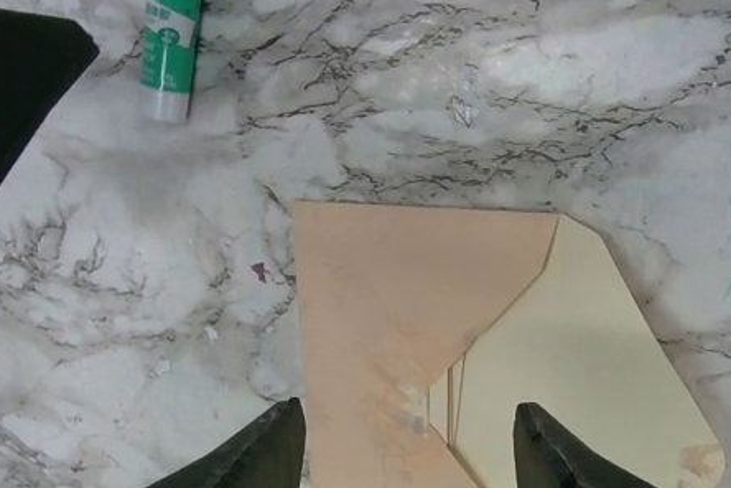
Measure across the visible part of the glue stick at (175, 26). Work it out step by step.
True size ≈ 2.0 cm
Edges: (146, 23), (198, 29)
Size in the image = sqrt((198 - 146)^2 + (29 - 23)^2) = 52 px
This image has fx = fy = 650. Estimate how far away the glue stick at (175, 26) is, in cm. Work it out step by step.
Distance = focal length * true size / size in the image = 650 * 2.0 / 52 = 25.0 cm
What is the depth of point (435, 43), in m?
0.226
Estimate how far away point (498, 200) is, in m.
0.234
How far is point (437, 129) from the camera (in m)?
0.235
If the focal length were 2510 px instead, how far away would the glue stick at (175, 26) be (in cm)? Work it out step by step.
Distance = focal length * true size / size in the image = 2510 * 2.0 / 52 = 96.5 cm
